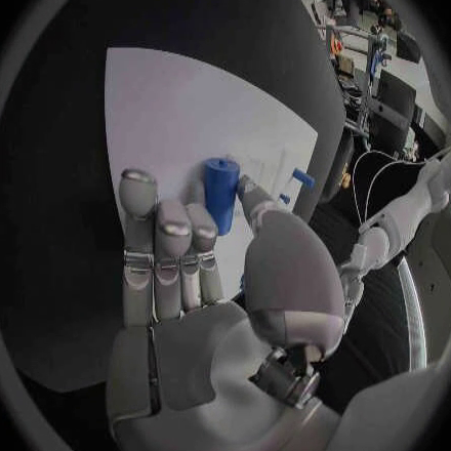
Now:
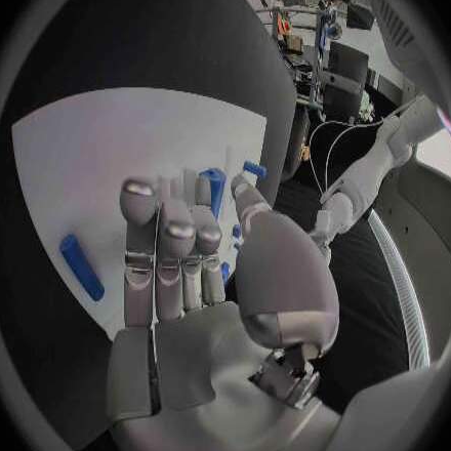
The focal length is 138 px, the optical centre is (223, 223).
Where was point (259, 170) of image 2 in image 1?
[308, 180]
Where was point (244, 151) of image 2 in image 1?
[295, 157]
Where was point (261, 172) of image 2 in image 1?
[310, 182]
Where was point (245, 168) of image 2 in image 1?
[294, 175]
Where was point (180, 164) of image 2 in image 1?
[242, 149]
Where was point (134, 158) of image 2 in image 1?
[206, 128]
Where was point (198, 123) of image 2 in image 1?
[262, 117]
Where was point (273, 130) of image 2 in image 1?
[321, 146]
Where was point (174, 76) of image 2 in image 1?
[248, 69]
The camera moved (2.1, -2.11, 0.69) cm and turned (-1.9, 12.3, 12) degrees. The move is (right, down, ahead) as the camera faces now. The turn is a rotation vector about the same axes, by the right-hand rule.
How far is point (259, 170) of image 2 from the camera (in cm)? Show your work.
Same point in image 1: (308, 180)
Lens distortion: too large to triangulate
Depth by eye ≈ 23.2 cm
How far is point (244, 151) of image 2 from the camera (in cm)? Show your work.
Same point in image 1: (295, 157)
Lens distortion: too large to triangulate
Depth by eye ≈ 23.9 cm
